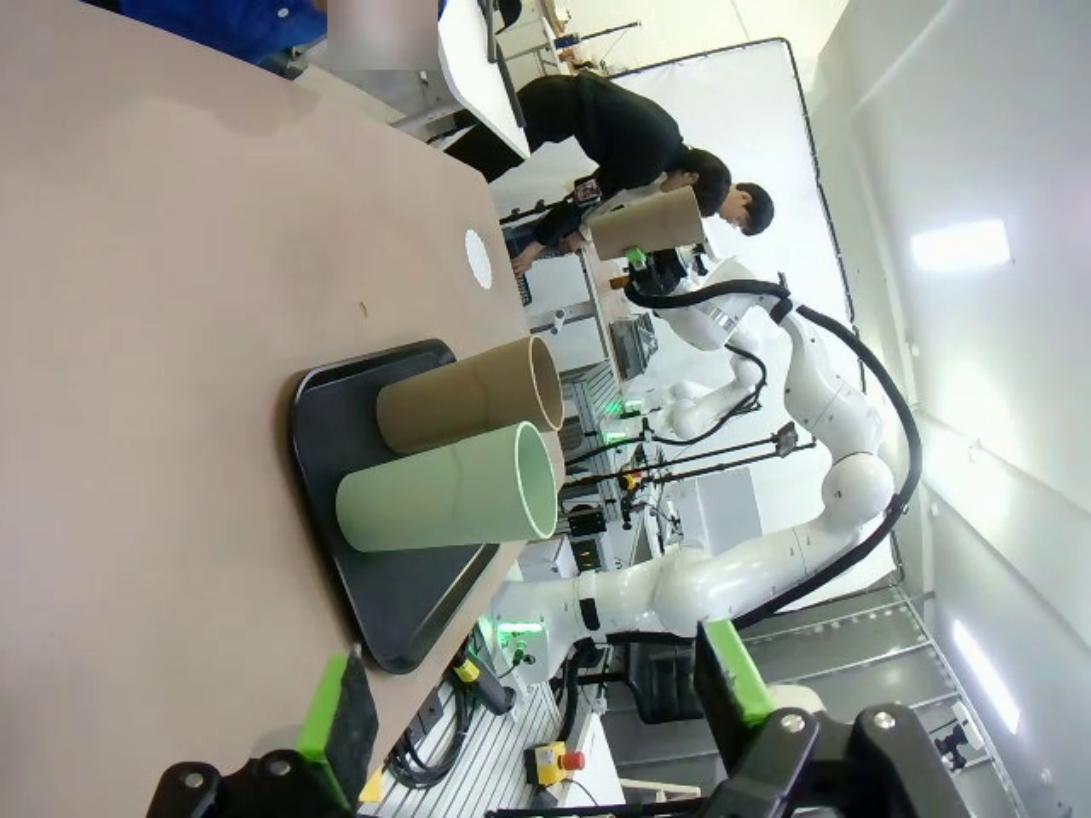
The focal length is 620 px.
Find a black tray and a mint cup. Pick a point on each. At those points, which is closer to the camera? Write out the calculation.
Black tray: at (403, 595), depth ≈ 52.8 cm
Mint cup: at (474, 489), depth ≈ 40.7 cm
Compare the depths: 40.7 < 52.8
Answer: mint cup
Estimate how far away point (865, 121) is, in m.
3.520
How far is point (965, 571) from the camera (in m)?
3.407
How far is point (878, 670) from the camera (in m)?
3.453
